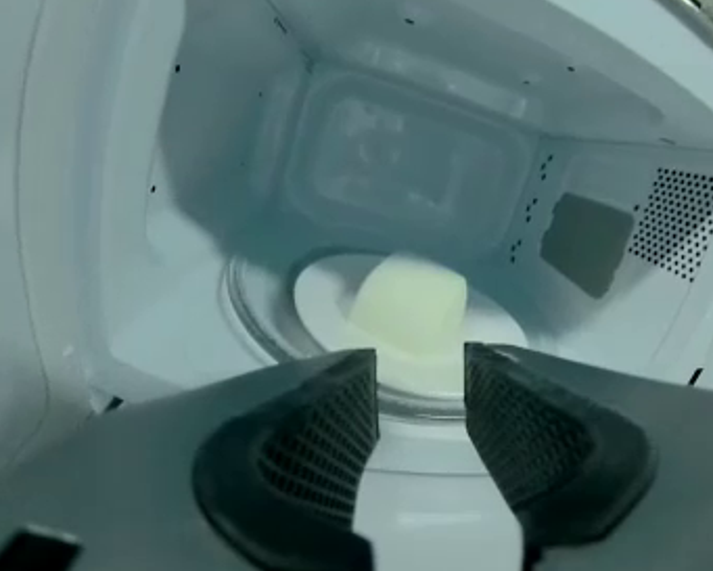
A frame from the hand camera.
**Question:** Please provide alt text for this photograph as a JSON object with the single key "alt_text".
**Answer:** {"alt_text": "View past a gripper into an open microwave containing a pale block-like object on a white plate."}

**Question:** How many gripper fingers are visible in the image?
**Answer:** Two gripper fingers are visible.

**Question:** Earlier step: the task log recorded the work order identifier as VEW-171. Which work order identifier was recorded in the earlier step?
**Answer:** The recorded work order identifier was VEW-171.

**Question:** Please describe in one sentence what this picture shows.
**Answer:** The picture shows the two dark, textured fingers of a gripper in front of an open microwave, inside which a pale yellowish object rests on a white dish.

**Question:** Find the real distance, not the image one, between point (354, 84) and point (387, 310). (in m)
**Answer:** 0.247 meters

**Question:** distance from the white dish located at (329, 295) to point (442, 369), in m?
**Answer:** 0.076 meters

